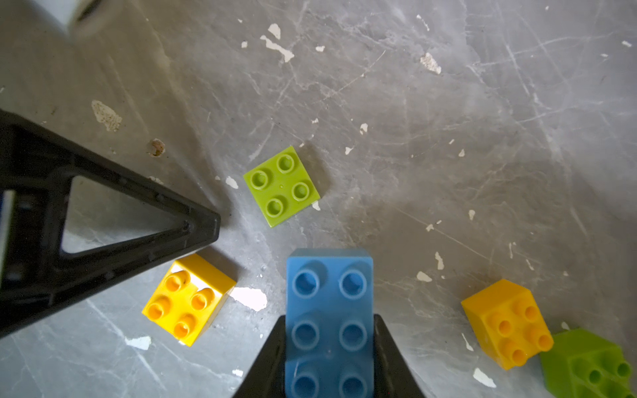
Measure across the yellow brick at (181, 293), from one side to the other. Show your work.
True size: about 3.3 cm
Edge pixels: (162, 280), (215, 315)
Size in the image = sqrt((215 - 162)^2 + (315 - 280)^2) = 64 px
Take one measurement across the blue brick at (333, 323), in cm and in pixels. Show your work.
True size: about 3.0 cm
Edge pixels: (286, 323), (372, 323)
Size in the image = 372 - 286 = 86 px
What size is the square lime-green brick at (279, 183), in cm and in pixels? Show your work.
True size: about 3.1 cm
Edge pixels: (267, 160), (296, 213)
Size in the image = sqrt((296 - 267)^2 + (213 - 160)^2) = 60 px
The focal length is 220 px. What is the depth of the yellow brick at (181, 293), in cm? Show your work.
Distance = focal length * true size / size in the image = 220 * 3.3 / 64 = 11.3 cm
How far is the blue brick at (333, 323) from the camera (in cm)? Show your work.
Distance = focal length * true size / size in the image = 220 * 3.0 / 86 = 7.7 cm
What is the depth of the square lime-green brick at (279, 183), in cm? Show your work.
Distance = focal length * true size / size in the image = 220 * 3.1 / 60 = 11.4 cm
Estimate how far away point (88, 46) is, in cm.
14.0
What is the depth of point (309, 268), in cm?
7.7
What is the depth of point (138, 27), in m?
0.142
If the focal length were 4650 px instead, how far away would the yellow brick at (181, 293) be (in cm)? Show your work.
Distance = focal length * true size / size in the image = 4650 * 3.3 / 64 = 239.8 cm
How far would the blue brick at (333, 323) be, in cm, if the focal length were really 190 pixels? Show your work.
Distance = focal length * true size / size in the image = 190 * 3.0 / 86 = 6.6 cm
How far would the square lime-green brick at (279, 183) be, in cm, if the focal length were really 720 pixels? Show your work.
Distance = focal length * true size / size in the image = 720 * 3.1 / 60 = 37.2 cm
